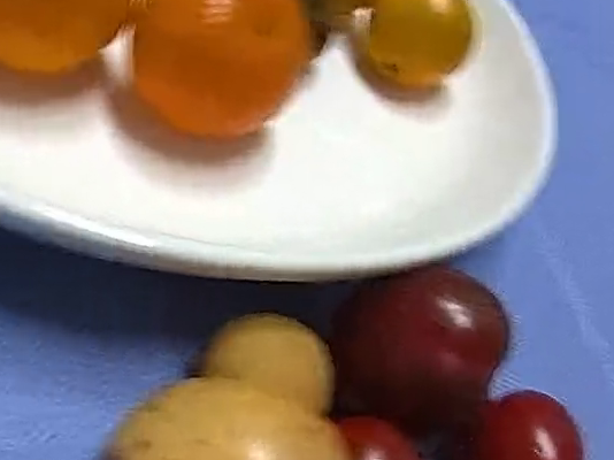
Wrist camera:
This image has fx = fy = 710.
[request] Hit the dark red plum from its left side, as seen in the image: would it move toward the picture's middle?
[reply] No.
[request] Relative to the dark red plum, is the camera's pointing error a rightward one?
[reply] No.
